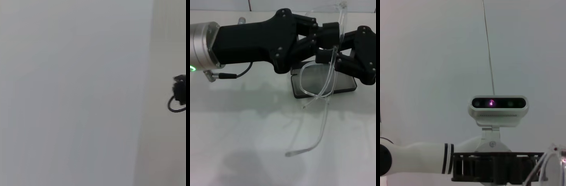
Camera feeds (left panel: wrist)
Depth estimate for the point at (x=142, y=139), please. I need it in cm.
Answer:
161.4 cm
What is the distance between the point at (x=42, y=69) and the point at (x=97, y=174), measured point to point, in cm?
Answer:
21.5 cm
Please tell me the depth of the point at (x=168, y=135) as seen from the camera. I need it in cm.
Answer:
161.9 cm
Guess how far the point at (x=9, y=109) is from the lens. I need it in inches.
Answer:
31.5 in
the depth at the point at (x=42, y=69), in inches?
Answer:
32.3 in
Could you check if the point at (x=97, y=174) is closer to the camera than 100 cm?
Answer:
yes
